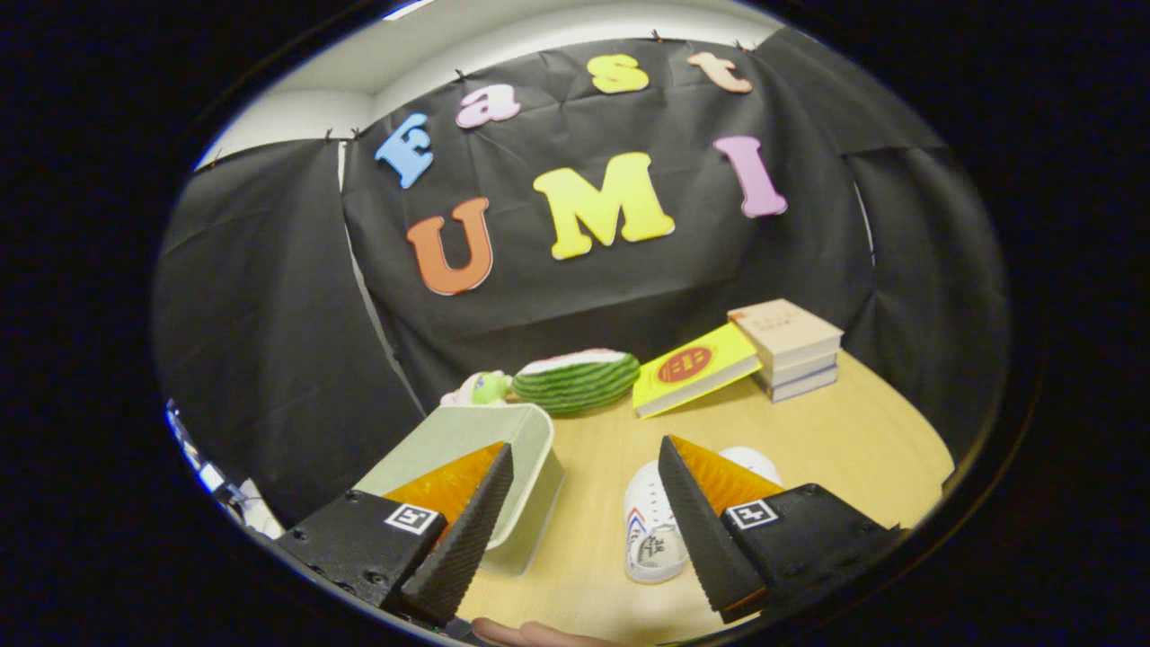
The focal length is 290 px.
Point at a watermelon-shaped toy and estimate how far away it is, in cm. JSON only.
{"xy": [577, 379], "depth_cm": 59.6}
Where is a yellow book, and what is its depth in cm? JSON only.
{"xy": [692, 367], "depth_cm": 57.0}
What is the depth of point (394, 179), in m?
0.77
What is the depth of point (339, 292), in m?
0.76
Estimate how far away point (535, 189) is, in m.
0.76
